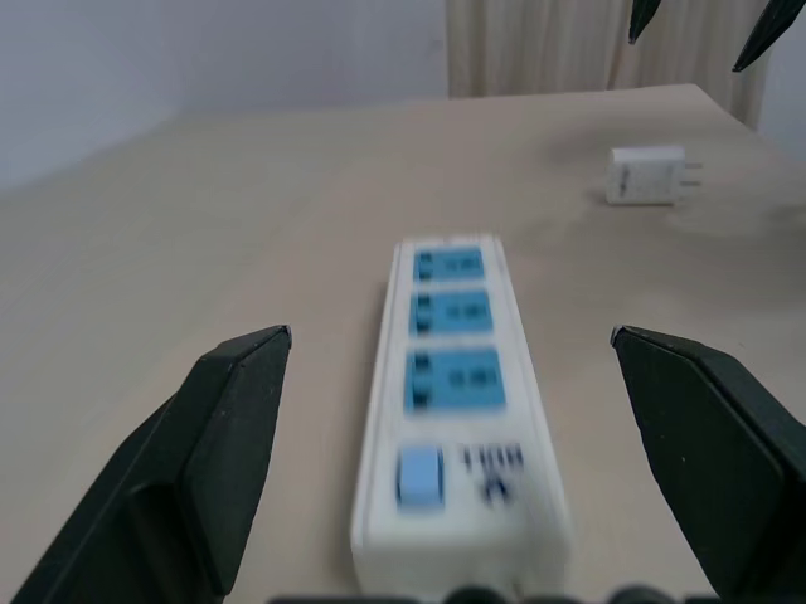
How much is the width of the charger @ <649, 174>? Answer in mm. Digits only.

46

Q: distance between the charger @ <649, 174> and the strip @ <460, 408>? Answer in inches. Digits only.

9.8

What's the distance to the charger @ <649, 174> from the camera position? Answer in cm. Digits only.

31.7

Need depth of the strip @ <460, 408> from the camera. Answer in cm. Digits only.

14.6

